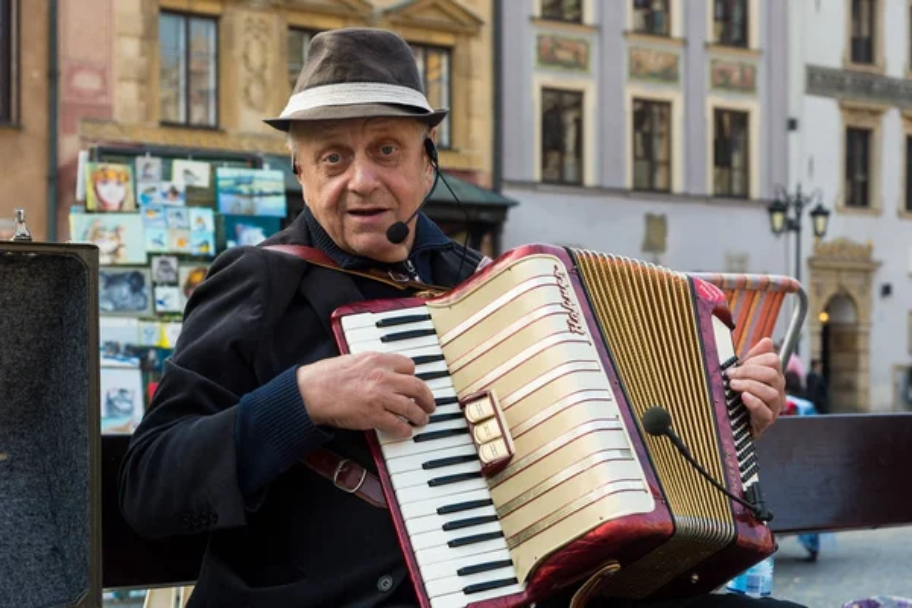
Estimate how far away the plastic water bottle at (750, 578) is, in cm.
327.3
